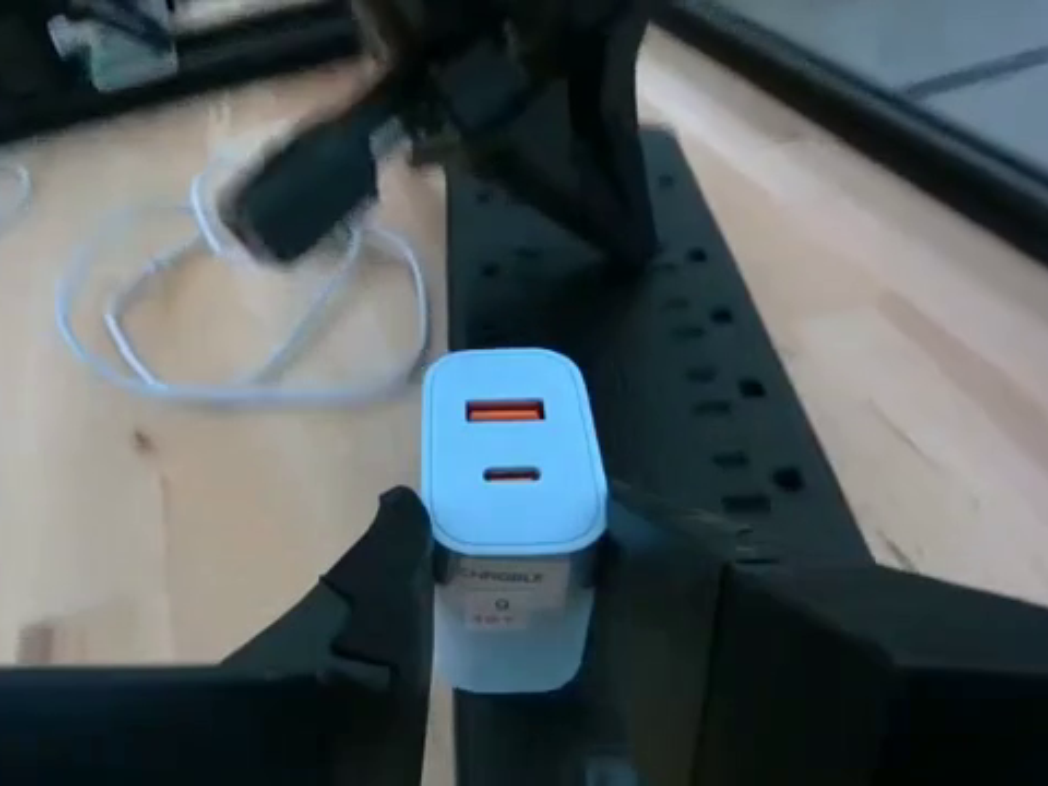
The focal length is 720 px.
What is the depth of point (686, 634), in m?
0.071
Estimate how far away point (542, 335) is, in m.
0.223
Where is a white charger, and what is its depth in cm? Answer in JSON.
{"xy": [511, 450], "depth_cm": 10.4}
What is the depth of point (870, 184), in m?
0.300
